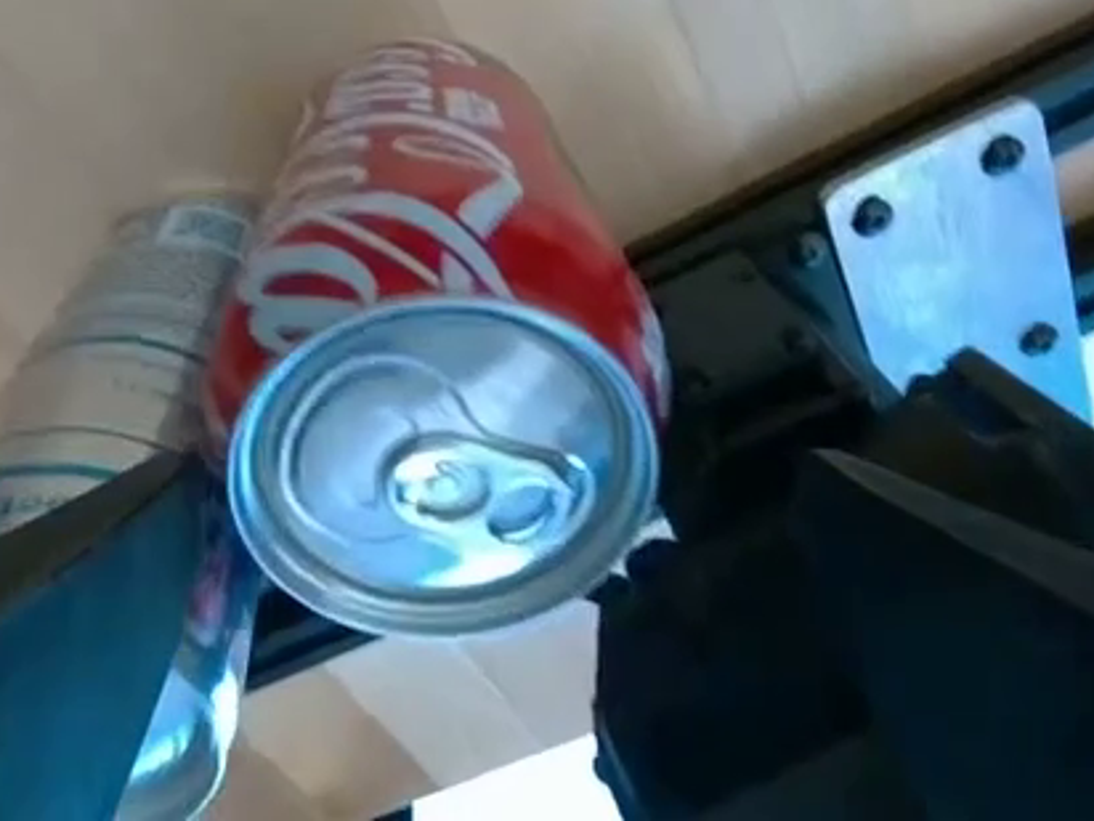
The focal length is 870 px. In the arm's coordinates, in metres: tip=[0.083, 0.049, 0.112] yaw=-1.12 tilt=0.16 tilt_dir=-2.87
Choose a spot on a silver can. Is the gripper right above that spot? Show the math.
Silver can: pixel (107, 370)
Going straight down, the gripper lands at: (516, 488)
Error right in the picture ~ -0.067 m
Error up in the picture ~ -0.007 m (measured in the arm's xy plane; from this camera angle, the point appears above the landing spot)
Picture right, in the arm's axes = (cos(yaw), sin(yaw)) = (cos(-1.12), sin(-1.12)) = (0.436, -0.900)
Picture up, in the arm's axes = (-sin(yaw), cos(yaw)) = (0.900, 0.436)
Move = error right * picture right + error up * picture up = -0.067 * (0.436, -0.900) + (-0.007) * (0.900, 0.436) = (-0.036, 0.057) m
Goal = tip + move = (0.083, 0.049) + (-0.036, 0.057) = (0.047, 0.106) m
Length of the move = sqrt((-0.036)**2 + 0.057**2) = 0.067 m
Lined up (within 0.02 m)? 0.067 >= 0.02, so no
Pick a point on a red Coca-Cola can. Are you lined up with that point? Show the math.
Red Coca-Cola can: pixel (436, 407)
Going straight down, the gripper lands at: (516, 488)
Error right in the picture ~ -0.010 m
Error up in the picture ~ 0.012 m
Picture right, in the arm's axes = (cos(yaw), sin(yaw)) = (cos(-1.12), sin(-1.12)) = (0.436, -0.900)
Picture up, in the arm's axes = (-sin(yaw), cos(yaw)) = (0.900, 0.436)
Move = error right * picture right + error up * picture up = -0.010 * (0.436, -0.900) + 0.012 * (0.900, 0.436) = (0.006, 0.014) m
Goal = tip + move = (0.083, 0.049) + (0.006, 0.014) = (0.089, 0.063) m
Length of the move = sqrt(0.006**2 + 0.014**2) = 0.015 m
Lined up (within 0.02 m)? 0.015 < 0.02, so yes
